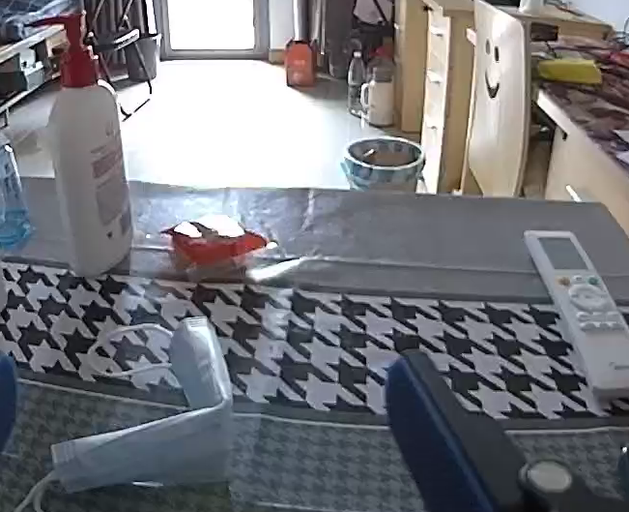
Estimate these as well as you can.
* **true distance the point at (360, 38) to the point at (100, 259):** 2.96 m
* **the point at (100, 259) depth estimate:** 0.44 m
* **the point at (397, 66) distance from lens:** 2.75 m
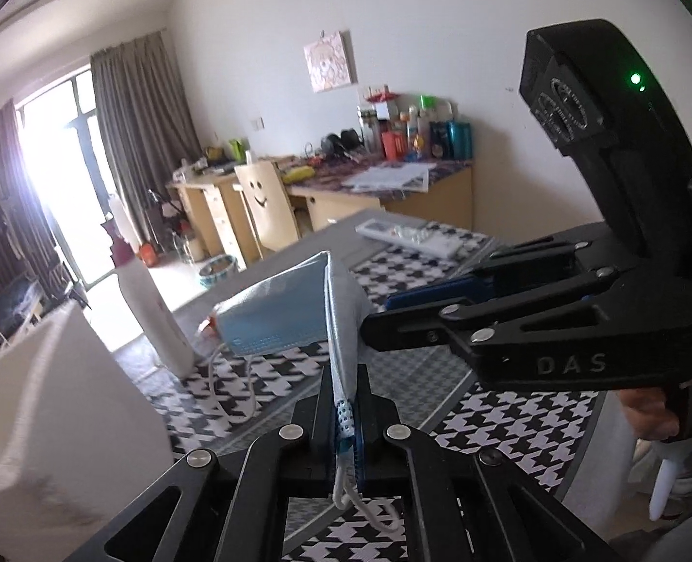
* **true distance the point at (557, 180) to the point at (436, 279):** 0.83 m
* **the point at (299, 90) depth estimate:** 1.50 m
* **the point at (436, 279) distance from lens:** 0.39 m
